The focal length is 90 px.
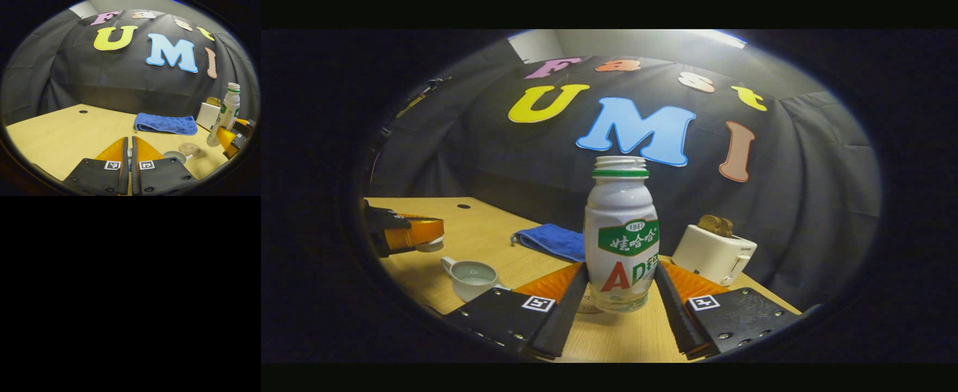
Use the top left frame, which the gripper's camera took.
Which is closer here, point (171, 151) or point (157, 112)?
point (171, 151)

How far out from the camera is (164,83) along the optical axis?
0.597 m

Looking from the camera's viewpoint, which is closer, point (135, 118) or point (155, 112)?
point (135, 118)

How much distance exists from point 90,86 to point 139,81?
397mm

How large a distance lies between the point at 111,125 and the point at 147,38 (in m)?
0.774

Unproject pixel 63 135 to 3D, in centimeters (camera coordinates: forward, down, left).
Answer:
(23.5, 16.1, 25.7)

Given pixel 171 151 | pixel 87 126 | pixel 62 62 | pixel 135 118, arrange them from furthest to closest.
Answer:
pixel 62 62 > pixel 135 118 > pixel 87 126 > pixel 171 151

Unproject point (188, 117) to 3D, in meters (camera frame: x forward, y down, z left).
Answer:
(0.491, 0.152, -0.400)

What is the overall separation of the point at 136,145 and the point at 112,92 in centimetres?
57.6

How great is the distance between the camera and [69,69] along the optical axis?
62.5cm

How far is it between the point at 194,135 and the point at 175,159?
418 millimetres

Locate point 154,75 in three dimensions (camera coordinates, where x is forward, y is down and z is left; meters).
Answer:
(0.599, -0.184, -0.173)

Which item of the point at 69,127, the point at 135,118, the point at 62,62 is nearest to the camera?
the point at 69,127

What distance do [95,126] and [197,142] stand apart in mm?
497

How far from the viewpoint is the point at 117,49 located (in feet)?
1.978

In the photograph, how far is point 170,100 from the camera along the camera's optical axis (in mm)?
605

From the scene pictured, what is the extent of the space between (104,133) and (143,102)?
388mm

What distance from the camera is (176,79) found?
22.83 inches

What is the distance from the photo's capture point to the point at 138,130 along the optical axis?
0.381 metres

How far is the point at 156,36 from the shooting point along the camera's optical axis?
0.552m

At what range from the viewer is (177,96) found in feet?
1.948

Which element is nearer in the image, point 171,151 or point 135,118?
point 171,151

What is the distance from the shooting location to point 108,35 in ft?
1.913
